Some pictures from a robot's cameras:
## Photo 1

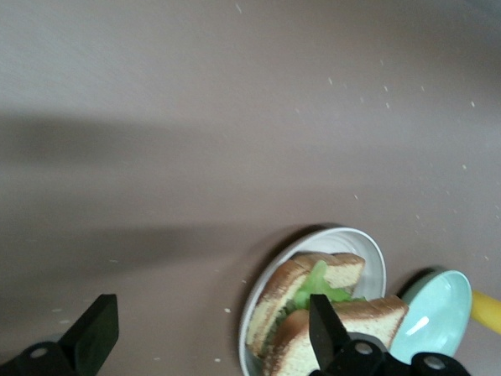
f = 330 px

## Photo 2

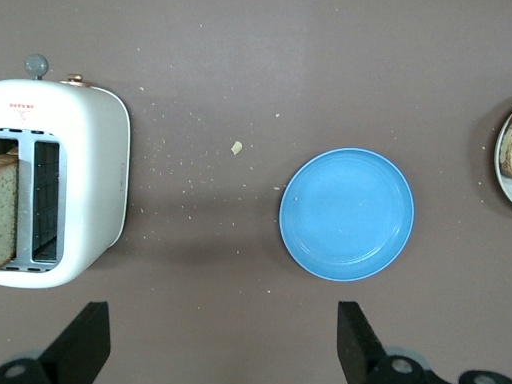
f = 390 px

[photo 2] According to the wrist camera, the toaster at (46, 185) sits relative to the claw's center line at 0.013 m up.
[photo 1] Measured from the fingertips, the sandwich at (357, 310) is 0.183 m away.
